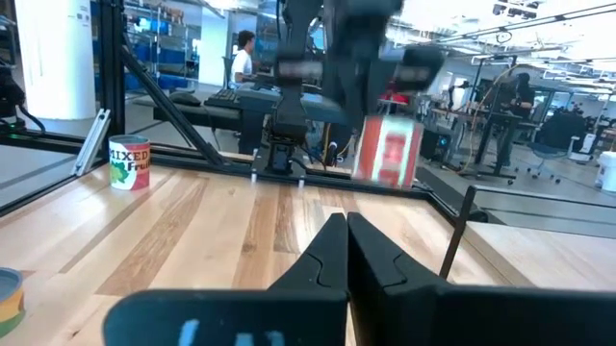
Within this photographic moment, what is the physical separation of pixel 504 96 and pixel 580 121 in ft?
3.242

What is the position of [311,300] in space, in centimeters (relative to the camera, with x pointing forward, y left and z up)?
(3.4, 0.0, -1.4)

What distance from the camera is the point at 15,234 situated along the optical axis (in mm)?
397

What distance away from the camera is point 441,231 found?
602 millimetres

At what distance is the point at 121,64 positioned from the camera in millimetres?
642

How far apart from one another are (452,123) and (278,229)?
14.808 feet

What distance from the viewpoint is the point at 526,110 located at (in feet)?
13.844

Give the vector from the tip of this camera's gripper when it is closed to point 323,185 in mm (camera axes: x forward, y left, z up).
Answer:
(644, -23, -11)

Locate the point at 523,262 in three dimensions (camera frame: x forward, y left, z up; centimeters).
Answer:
(22.0, -15.3, -6.4)

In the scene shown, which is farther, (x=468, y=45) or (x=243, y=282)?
(x=468, y=45)

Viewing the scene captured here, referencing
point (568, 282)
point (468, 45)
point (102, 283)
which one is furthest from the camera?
point (468, 45)

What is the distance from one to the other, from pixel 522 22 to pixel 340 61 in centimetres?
508.3

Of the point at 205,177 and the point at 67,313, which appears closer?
the point at 67,313

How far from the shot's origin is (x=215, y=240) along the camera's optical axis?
45.2 centimetres

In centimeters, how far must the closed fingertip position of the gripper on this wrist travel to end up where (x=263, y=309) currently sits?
7.7

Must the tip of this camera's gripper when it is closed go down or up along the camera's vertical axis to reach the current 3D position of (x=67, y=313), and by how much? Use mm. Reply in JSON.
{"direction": "down", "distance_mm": 115}

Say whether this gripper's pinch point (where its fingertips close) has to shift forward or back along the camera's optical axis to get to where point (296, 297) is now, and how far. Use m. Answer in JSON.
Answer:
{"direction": "back", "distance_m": 0.075}

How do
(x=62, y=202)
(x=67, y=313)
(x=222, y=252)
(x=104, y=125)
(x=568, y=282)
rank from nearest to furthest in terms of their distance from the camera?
(x=568, y=282) < (x=67, y=313) < (x=222, y=252) < (x=62, y=202) < (x=104, y=125)

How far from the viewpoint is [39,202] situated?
47.9cm

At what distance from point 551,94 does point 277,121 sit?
4.902 meters

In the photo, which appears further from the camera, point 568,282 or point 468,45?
point 468,45

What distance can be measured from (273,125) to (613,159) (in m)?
4.491

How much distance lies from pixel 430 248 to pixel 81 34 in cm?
409.4

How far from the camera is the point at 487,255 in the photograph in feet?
0.793

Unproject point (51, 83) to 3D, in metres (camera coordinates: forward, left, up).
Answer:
(3.273, 2.769, 0.974)

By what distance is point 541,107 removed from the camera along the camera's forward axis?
13.696ft

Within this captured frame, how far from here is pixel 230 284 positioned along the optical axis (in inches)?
14.36
